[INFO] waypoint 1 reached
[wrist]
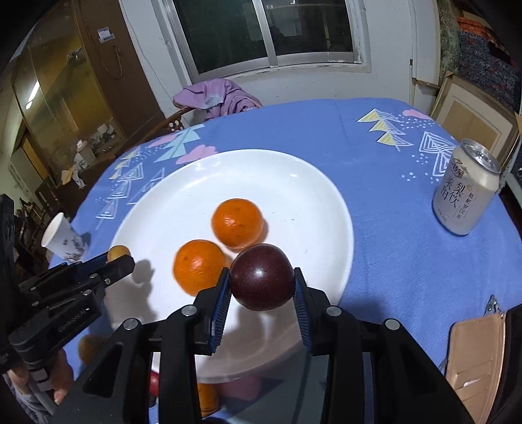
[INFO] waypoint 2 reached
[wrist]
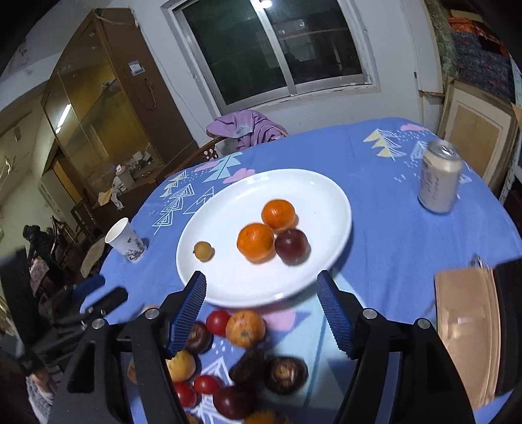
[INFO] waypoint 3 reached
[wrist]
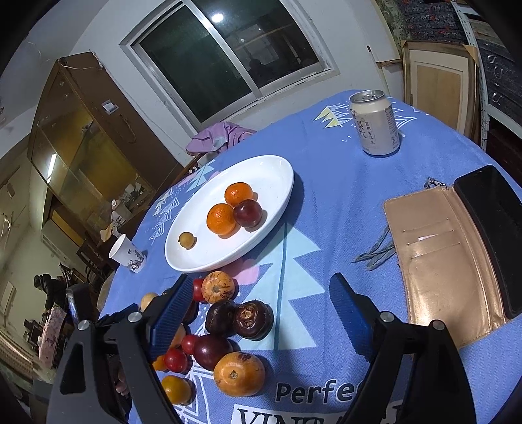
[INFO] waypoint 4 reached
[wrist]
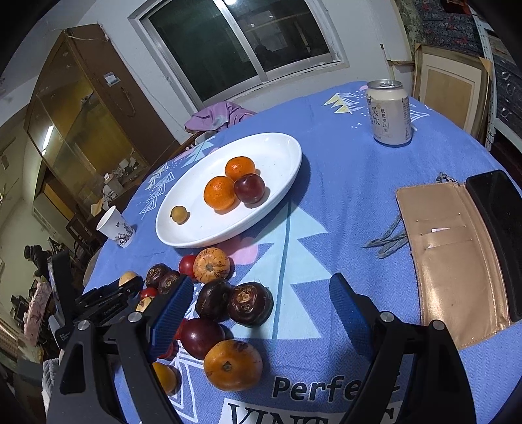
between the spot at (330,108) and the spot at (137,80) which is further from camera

The spot at (137,80).

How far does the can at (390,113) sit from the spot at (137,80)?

About 164.0 centimetres.

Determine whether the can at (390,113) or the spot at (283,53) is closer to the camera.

That would be the can at (390,113).

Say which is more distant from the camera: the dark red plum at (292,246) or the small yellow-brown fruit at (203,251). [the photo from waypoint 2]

The small yellow-brown fruit lies farther out.

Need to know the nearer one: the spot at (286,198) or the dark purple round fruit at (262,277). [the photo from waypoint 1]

Should be the dark purple round fruit at (262,277).

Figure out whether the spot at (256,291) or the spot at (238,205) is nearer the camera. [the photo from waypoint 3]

The spot at (256,291), by the look of it.

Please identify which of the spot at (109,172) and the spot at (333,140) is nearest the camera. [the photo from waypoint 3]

The spot at (333,140), I think.

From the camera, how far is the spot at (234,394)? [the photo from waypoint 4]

Estimated at 12.3 centimetres.

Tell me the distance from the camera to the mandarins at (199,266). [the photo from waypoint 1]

14.0 centimetres from the camera.

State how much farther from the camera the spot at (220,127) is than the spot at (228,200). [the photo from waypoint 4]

by 78.1 centimetres

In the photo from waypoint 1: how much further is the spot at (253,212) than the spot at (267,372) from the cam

Depth difference is 5.0 centimetres.

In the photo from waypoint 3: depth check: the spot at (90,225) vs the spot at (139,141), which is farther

The spot at (90,225), by depth.

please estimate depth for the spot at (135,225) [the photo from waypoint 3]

Somewhere near 121.1 centimetres.

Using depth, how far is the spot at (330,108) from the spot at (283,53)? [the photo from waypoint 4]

It comes to 108.6 centimetres.

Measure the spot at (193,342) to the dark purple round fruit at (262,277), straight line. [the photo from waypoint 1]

5.0 centimetres or so.

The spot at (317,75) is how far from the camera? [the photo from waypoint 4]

100.8 centimetres.

